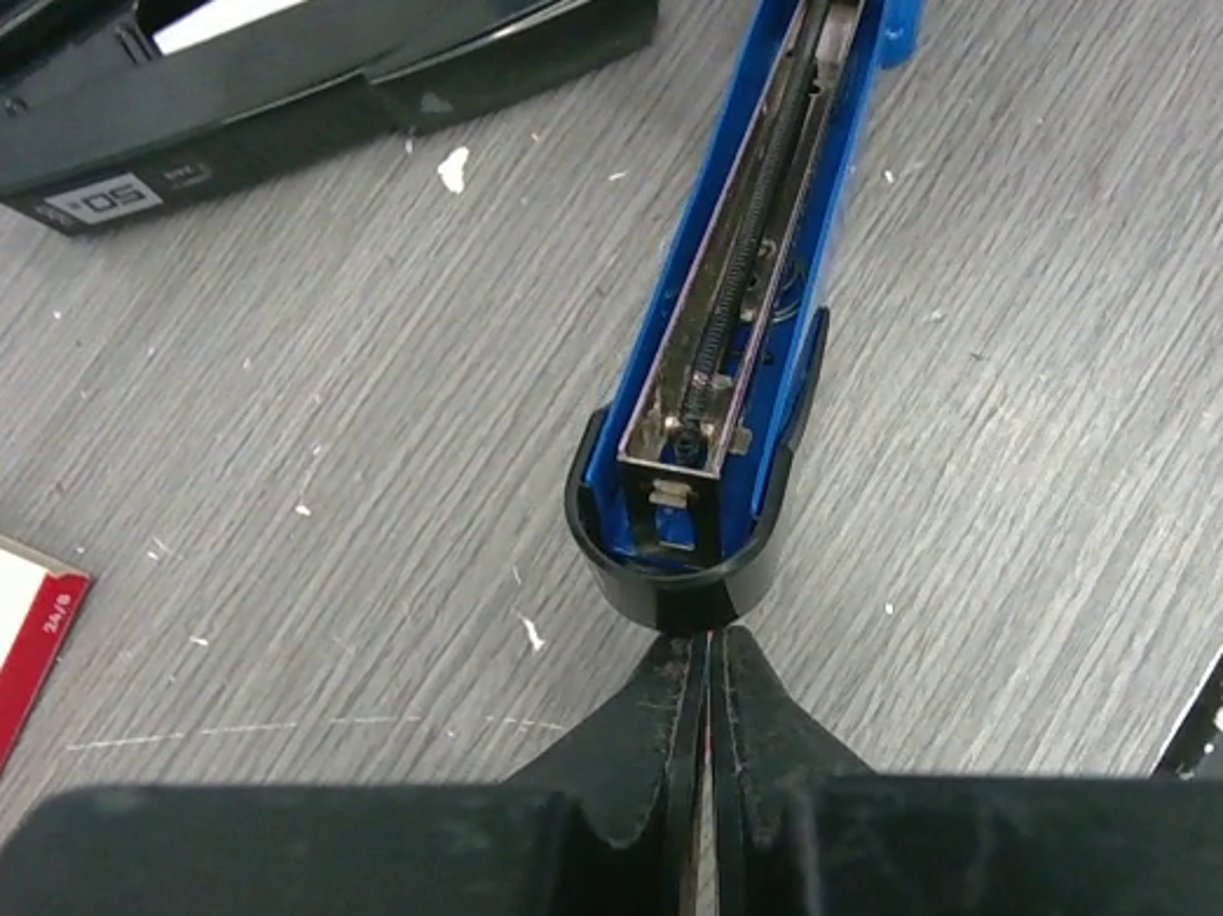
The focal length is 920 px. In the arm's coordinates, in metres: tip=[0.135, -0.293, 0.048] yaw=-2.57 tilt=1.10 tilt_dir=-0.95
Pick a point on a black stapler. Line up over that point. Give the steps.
Black stapler: at (132, 90)
Going straight down, the gripper lands at: (703, 638)
Gap right in the image ≈ -0.118 m
Gap up in the image ≈ 0.112 m
Image right, in the arm's axes = (cos(yaw), sin(yaw)) = (cos(-2.57), sin(-2.57)) = (-0.841, -0.541)
Image up, in the arm's axes = (-sin(yaw), cos(yaw)) = (0.541, -0.841)
Move = gap right * image right + gap up * image up = -0.118 * (-0.841, -0.541) + 0.112 * (0.541, -0.841) = (0.160, -0.030) m
Target = tip + move = (0.135, -0.293) + (0.160, -0.030) = (0.295, -0.323) m
Distance to move = sqrt(0.160^2 + (-0.030)^2) = 0.163 m
Lined up before moving (within 0.02 m)? 0.163 >= 0.02, so no
